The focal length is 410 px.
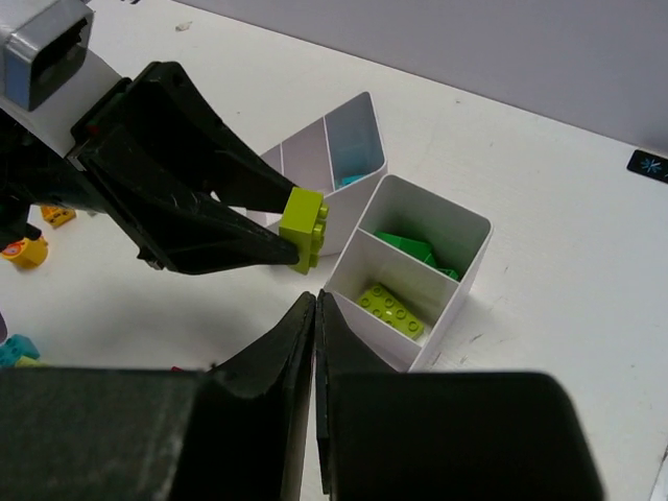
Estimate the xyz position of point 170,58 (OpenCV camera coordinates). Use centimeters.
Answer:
(-27.4, -33.0, 67.7)

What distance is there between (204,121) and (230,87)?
428 millimetres

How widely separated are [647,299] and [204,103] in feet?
1.372

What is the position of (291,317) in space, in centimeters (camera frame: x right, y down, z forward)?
(-1.2, 1.7, 11.6)

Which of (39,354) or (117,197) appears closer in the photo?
(117,197)

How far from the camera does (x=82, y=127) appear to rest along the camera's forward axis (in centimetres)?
20.4

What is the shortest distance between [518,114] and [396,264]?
0.985ft

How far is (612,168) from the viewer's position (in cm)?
44.8

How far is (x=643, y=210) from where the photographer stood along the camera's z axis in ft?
1.378

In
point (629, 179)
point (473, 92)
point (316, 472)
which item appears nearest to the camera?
point (316, 472)

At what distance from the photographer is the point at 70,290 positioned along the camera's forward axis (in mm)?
496

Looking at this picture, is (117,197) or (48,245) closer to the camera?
(117,197)

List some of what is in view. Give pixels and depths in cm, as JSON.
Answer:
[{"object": "divided tray", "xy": [423, 213], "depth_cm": 34.4}, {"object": "single flat lime brick", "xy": [390, 307], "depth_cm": 39.3}]

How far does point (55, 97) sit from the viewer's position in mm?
193

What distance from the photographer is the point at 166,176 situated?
0.705 feet

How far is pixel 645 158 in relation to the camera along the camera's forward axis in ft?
1.466

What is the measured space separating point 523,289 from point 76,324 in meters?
0.496

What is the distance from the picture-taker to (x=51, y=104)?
0.627 ft
